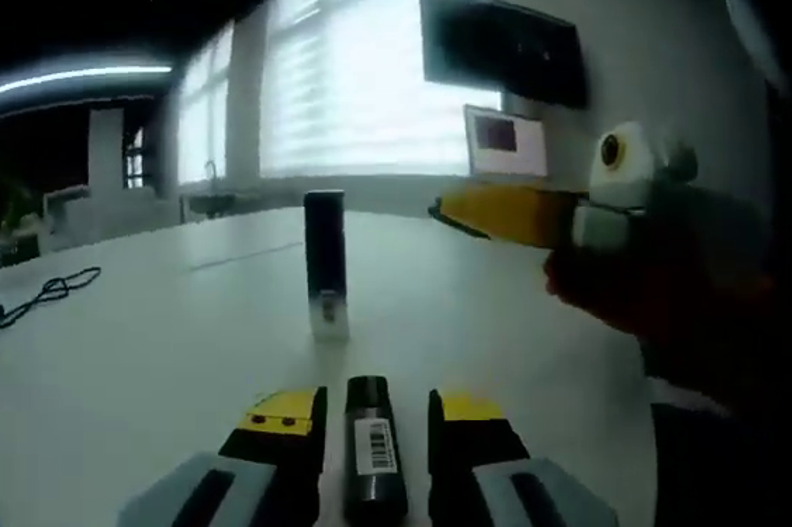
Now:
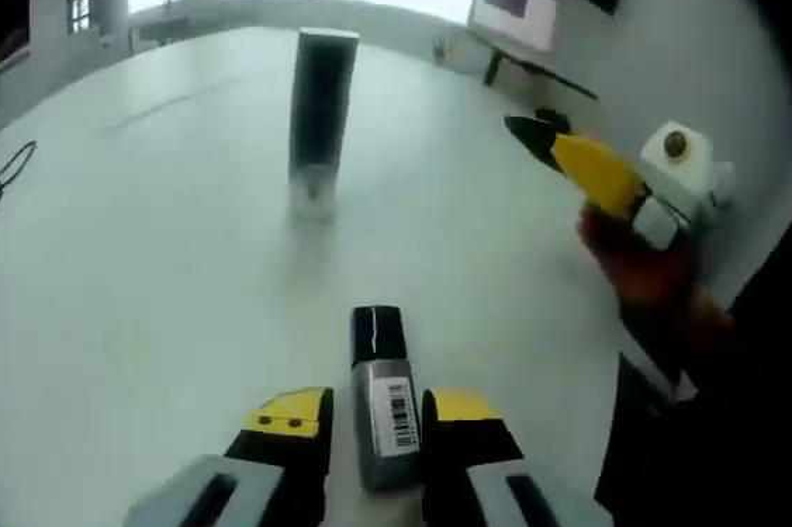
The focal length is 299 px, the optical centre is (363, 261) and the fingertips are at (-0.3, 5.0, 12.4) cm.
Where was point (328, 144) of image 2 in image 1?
[334, 273]
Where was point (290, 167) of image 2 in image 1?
[309, 299]
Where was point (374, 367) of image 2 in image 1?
[358, 414]
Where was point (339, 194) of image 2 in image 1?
[353, 314]
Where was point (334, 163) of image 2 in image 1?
[341, 289]
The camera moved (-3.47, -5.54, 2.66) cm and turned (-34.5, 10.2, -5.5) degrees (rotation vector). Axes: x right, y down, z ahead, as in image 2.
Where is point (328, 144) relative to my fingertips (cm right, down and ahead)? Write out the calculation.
In image 1: (334, 273)
Lens distortion: too large to triangulate
Depth ≈ 15.3 cm
Right of the camera ≈ -1.9 cm
Down from the camera ≈ -6.4 cm
Offset = (right, down, depth) − fingertips = (-1.9, -6.4, 15.3) − (-0.3, 5.0, 12.4) = (-1.6, -11.4, 2.9) cm
If I closed now, would that point be between the fingertips? no
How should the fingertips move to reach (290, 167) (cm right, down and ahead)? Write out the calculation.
In image 1: (309, 299)
Lens distortion: small
Without the rotation = (309, 299) rotated by (34.5, -10.2, 5.5) degrees = (245, 93)
Shift in y = 93 − 167 = -74 px
Pixels from centre = 93 − 261 = -168 px
Depth = (focal length × move down − pixels from centre × move ahead) ÷ shift = (299 × (-5.54) − (-168) × 2.66) ÷ (-74) = (-1656.46 − (-446.88)) ÷ (-74) = -1209.58 ÷ (-74) = 16.3 cm
Right of the camera ≈ -4.2 cm
Down from the camera ≈ -5.5 cm
Offset = (right, down, depth) − fingertips = (-4.2, -5.5, 16.3) − (-0.3, 5.0, 12.4) = (-3.9, -10.5, 3.9) cm
If I closed now, would that point be between the fingertips? no
